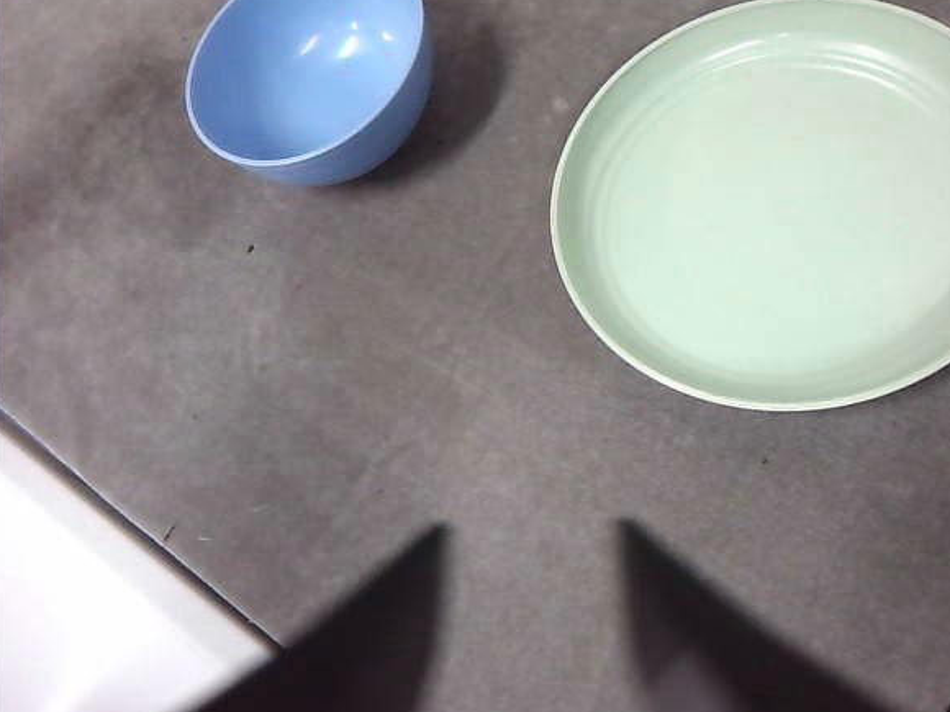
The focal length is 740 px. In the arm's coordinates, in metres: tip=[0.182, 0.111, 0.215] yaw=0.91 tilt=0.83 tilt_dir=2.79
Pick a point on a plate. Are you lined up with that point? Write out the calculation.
Plate: pixel (800, 197)
Spot straight below the gripper: (680, 629)
Gap right in the image ≈ 0.069 m
Gap up in the image ≈ 0.183 m
Image right, in the arm's axes = (cos(yaw), sin(yaw)) = (cos(0.91), sin(0.91)) = (0.614, 0.790)
Image up, in the arm's axes = (-sin(yaw), cos(yaw)) = (-0.790, 0.614)
Move = gap right * image right + gap up * image up = 0.069 * (0.614, 0.790) + 0.183 * (-0.790, 0.614) = (-0.102, 0.167) m
New position = tip + move = (0.182, 0.111) + (-0.102, 0.167) = (0.080, 0.278) m
Length of the move = sqrt((-0.102)^2 + 0.167^2) = 0.196 m
Lined up (within 0.02 m)? 0.196 >= 0.02, so no
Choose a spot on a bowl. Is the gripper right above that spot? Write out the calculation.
Bowl: pixel (310, 74)
Spot straight below the gripper: (680, 629)
Gap right in the image ≈ -0.186 m
Gap up in the image ≈ 0.305 m
Image right, in the arm's axes = (cos(yaw), sin(yaw)) = (cos(0.91), sin(0.91)) = (0.614, 0.790)
Image up, in the arm's axes = (-sin(yaw), cos(yaw)) = (-0.790, 0.614)
Move = gap right * image right + gap up * image up = -0.186 * (0.614, 0.790) + 0.305 * (-0.790, 0.614) = (-0.355, 0.040) m
New position = tip + move = (0.182, 0.111) + (-0.355, 0.040) = (-0.173, 0.151) m
Length of the move = sqrt((-0.355)^2 + 0.040^2) = 0.357 m
Lined up (within 0.02 m)? 0.357 >= 0.02, so no
